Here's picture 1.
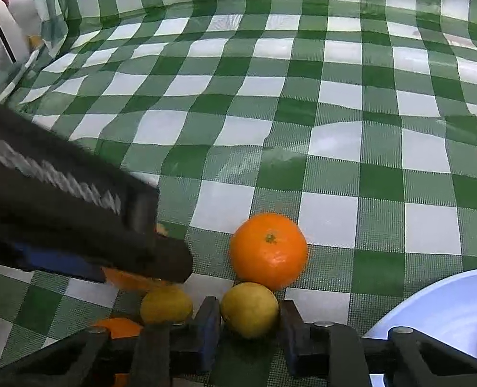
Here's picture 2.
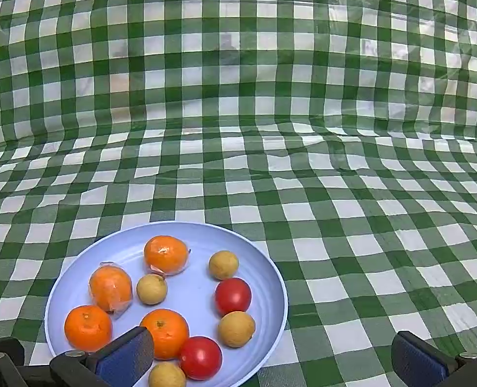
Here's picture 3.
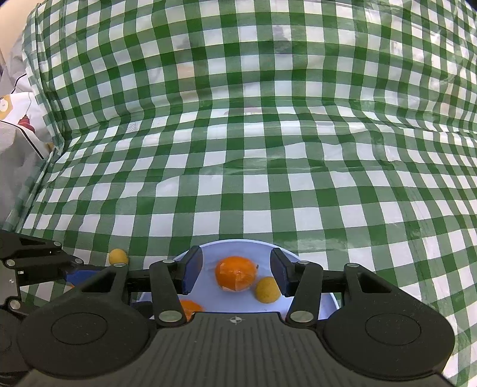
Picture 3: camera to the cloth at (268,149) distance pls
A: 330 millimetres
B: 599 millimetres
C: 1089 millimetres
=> A
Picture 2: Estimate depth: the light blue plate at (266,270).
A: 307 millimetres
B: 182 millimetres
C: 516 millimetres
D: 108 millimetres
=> A
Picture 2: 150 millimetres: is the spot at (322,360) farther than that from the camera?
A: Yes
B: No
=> A
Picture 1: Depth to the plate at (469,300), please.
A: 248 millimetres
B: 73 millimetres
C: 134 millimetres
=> C
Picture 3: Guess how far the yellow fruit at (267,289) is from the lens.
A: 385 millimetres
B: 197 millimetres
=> B
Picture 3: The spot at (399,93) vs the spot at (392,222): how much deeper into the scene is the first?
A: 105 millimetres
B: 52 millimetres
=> A
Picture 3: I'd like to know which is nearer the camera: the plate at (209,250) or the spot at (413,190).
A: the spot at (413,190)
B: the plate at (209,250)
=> B
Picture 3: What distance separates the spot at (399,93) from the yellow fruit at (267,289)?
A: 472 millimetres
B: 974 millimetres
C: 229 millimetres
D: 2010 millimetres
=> A
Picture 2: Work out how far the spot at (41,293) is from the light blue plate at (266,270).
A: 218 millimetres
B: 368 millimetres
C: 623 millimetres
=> A
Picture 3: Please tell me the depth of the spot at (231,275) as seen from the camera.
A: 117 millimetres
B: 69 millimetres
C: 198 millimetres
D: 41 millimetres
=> C
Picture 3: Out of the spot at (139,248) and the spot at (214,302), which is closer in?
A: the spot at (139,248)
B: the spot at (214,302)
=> B
